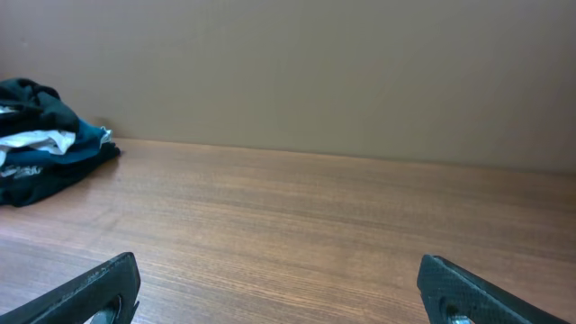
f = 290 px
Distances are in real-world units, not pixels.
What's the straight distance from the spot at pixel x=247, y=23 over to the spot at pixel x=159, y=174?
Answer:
The direct distance between the spot at pixel x=247, y=23 and the spot at pixel x=159, y=174 works out to 0.343 m.
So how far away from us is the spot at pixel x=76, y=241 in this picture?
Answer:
The distance from the camera to the spot at pixel x=76, y=241 is 0.401 m.
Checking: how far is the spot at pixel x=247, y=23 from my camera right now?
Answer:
Judging by eye, the spot at pixel x=247, y=23 is 0.565 m from the camera.
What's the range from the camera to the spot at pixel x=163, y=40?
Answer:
Along the camera's viewing axis, the spot at pixel x=163, y=40 is 0.627 m out.
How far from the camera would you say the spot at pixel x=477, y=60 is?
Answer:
The spot at pixel x=477, y=60 lies at roughly 0.490 m from the camera.
